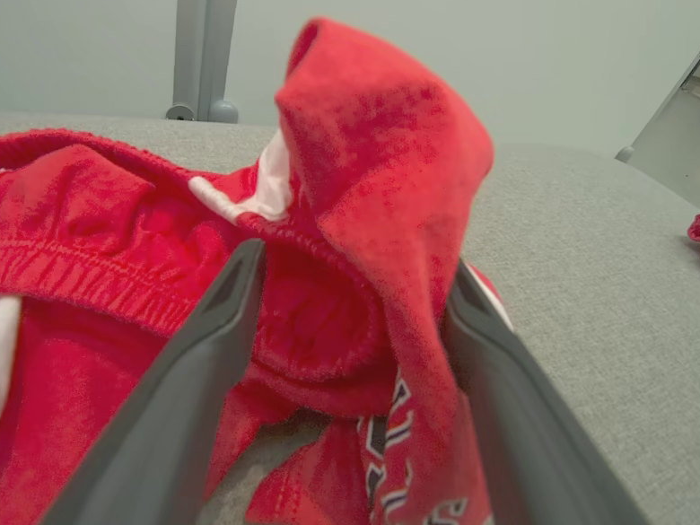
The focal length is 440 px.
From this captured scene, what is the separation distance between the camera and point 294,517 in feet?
0.394

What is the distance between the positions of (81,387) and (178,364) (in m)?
0.059

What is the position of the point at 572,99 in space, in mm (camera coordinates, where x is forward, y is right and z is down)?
(874, 448, -331)

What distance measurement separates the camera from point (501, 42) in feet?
2.341

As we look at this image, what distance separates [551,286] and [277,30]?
19.23 inches

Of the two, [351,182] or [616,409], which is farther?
[616,409]

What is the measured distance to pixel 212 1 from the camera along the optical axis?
1.645 feet

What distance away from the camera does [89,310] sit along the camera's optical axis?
4.67 inches

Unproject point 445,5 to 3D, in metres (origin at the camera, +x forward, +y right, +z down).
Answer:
(0.628, 0.143, -0.383)

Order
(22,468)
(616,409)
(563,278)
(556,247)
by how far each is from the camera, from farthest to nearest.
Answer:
(556,247) > (563,278) > (616,409) > (22,468)

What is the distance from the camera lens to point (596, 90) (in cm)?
88.4

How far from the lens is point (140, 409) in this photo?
6.6 cm

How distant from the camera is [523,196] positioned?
360 millimetres

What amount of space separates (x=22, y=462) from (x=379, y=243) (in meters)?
0.099

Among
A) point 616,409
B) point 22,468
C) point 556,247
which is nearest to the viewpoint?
point 22,468

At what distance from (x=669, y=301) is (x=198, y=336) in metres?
0.327

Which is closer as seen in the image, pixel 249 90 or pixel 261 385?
pixel 261 385

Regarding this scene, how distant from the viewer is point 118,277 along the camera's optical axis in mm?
118

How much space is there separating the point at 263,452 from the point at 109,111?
1.800 feet

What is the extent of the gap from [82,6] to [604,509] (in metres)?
0.597

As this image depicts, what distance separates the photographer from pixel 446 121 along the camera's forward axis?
0.263 ft

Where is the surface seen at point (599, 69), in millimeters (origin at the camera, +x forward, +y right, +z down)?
(844, 489, -380)

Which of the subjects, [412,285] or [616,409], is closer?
[412,285]
